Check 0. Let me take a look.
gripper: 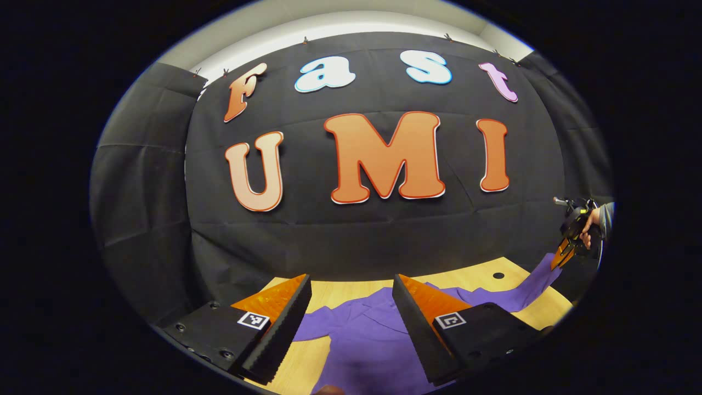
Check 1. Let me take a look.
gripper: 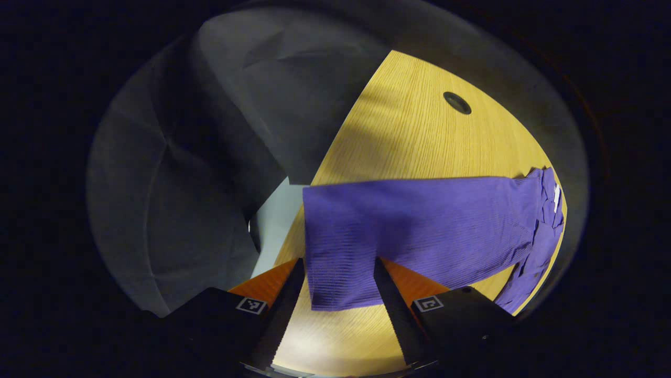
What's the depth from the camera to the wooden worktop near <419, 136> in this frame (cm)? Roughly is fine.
Looks like 15 cm.

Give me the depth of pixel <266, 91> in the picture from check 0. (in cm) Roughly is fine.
57 cm, roughly.

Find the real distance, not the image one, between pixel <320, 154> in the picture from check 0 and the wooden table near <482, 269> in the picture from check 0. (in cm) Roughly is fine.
90 cm

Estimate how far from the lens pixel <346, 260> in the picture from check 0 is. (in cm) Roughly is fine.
About 68 cm.

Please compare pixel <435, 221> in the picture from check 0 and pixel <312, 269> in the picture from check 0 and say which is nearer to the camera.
Pixel <435, 221> in the picture from check 0, by the look of it.

